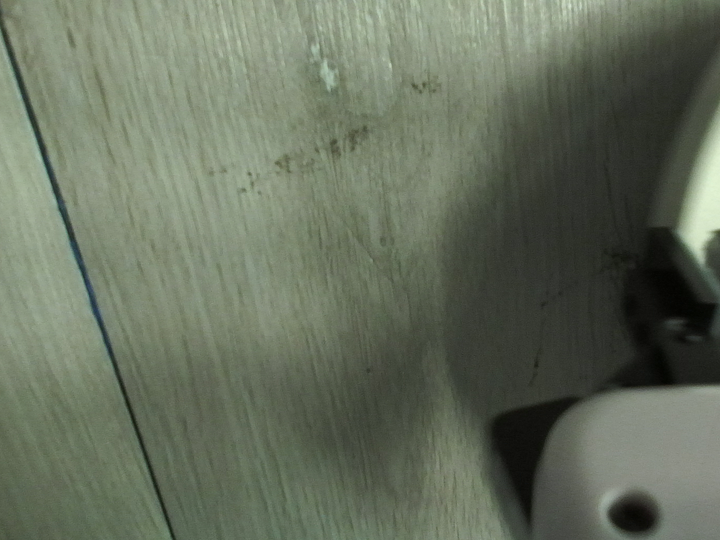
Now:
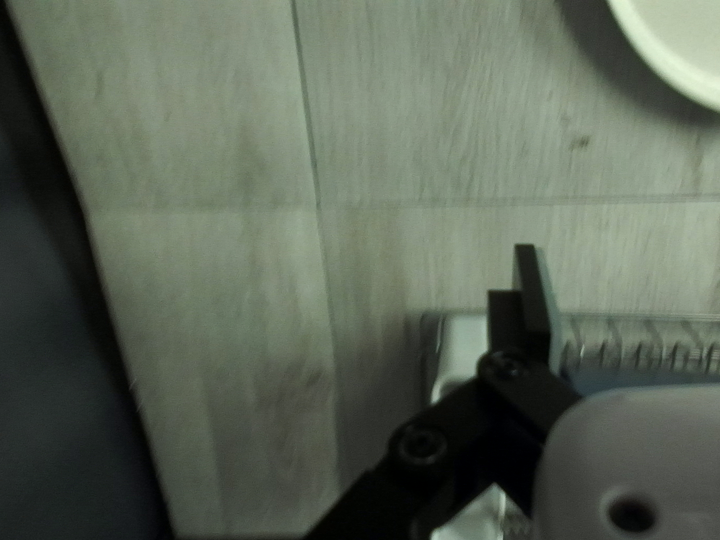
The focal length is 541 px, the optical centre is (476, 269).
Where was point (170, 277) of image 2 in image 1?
out of view
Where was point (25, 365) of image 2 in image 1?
out of view
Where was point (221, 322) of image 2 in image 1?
out of view
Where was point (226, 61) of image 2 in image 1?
[83, 489]
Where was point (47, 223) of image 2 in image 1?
out of view
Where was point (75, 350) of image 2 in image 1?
out of view
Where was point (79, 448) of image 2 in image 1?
out of view
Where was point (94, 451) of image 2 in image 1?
out of view
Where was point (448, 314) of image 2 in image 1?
out of view
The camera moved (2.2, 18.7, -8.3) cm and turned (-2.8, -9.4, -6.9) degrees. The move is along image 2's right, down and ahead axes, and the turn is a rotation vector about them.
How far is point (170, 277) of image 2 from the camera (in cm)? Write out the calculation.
Same point in image 1: out of view, so can't triangulate
Depth by eye ~ 37.2 cm
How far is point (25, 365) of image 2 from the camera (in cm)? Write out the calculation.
Same point in image 1: out of view, so can't triangulate
Depth by eye ~ 38.6 cm
